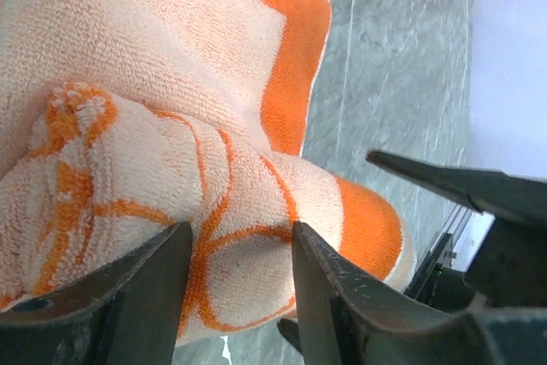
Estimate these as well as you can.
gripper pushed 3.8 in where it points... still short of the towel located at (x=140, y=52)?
no
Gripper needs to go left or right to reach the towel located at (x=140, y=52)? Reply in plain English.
The towel located at (x=140, y=52) is positioned to the gripper's left.
